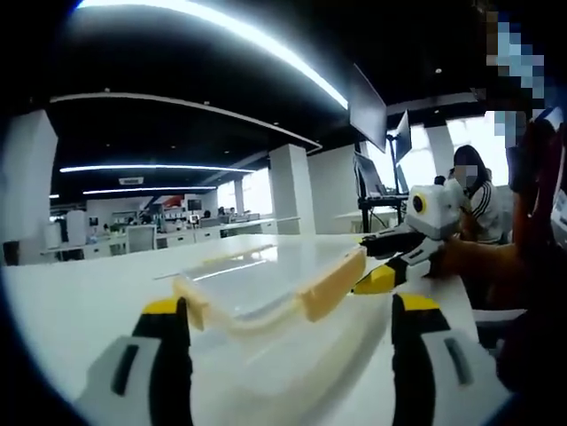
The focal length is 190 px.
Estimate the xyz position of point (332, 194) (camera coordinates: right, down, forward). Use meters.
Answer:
(1.246, -0.471, 5.109)

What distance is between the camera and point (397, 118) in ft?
10.79

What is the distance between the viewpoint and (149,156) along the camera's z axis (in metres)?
3.48

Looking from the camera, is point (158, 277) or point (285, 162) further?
point (285, 162)

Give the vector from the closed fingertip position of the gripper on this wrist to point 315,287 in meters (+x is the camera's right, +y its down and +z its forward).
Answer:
(0.021, -0.001, -0.009)

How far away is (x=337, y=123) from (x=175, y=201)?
5.80 m

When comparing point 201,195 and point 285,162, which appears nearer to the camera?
point 285,162

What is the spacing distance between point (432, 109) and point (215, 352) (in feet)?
15.55

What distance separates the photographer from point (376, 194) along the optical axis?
0.88 m

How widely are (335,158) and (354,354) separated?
5341 mm

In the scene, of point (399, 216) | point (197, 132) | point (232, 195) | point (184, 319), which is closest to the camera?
point (184, 319)

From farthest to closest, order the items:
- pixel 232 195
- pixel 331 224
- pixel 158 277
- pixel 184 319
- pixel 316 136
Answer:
pixel 232 195, pixel 331 224, pixel 316 136, pixel 158 277, pixel 184 319

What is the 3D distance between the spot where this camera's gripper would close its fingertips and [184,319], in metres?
0.07

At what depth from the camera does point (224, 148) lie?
4.35 meters

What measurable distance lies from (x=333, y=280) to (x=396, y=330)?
66 millimetres

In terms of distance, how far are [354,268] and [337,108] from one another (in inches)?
153.01

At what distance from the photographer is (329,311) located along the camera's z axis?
119mm

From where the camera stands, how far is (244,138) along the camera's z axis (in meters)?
4.01

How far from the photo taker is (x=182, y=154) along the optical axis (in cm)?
402.9

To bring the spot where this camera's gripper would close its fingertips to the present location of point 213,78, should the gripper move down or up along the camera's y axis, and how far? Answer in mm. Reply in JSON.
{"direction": "up", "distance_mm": 1890}

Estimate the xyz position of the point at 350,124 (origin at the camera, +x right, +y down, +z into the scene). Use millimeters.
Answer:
(260, -362, 690)

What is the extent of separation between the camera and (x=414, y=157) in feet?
11.86

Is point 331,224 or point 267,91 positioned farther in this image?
point 331,224

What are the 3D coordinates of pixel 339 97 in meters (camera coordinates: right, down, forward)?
(0.801, -1.769, 2.425)

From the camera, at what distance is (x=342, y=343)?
140 mm

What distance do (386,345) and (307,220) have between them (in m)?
4.50

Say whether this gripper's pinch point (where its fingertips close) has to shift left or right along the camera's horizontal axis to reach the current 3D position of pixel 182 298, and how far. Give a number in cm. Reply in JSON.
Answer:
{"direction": "left", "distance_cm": 6.7}
